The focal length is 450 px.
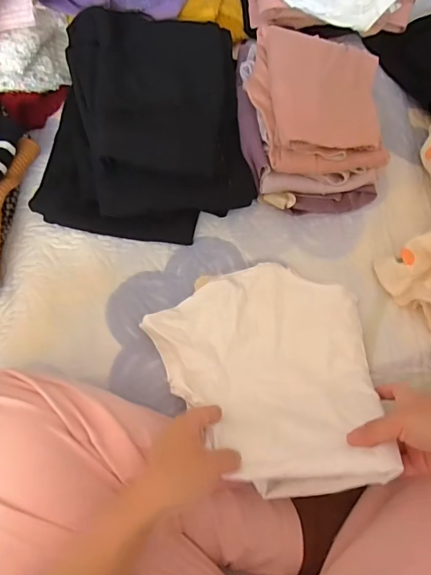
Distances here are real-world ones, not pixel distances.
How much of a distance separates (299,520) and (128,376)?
0.24 m

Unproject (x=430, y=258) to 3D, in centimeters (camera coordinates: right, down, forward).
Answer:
(27.7, -3.7, 57.6)

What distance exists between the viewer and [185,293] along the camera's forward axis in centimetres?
57.2

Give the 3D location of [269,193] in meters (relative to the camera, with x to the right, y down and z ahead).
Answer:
(0.075, -0.131, 0.624)

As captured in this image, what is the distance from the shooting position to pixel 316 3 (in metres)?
0.68

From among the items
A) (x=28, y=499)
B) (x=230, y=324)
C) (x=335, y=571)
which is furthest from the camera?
(x=230, y=324)

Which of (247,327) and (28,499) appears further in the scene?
(247,327)

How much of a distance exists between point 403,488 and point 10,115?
0.67 meters

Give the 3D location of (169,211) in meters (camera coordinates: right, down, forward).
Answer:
(-0.060, -0.099, 0.585)

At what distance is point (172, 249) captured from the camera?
0.61m

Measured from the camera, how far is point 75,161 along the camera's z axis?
0.62m

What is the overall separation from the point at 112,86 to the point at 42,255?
0.814 ft

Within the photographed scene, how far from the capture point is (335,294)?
543mm

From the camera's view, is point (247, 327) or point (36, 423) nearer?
point (36, 423)

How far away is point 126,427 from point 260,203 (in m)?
0.36

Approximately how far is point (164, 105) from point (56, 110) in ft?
0.68

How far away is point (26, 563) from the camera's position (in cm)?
33.6

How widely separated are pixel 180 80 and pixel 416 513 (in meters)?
0.59

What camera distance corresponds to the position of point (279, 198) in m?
0.62

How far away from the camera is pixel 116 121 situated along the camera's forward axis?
22.87 inches

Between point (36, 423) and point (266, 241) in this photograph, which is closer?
point (36, 423)

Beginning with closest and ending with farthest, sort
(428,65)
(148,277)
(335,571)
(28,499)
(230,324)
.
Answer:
(28,499), (335,571), (230,324), (148,277), (428,65)

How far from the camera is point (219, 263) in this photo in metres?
0.59
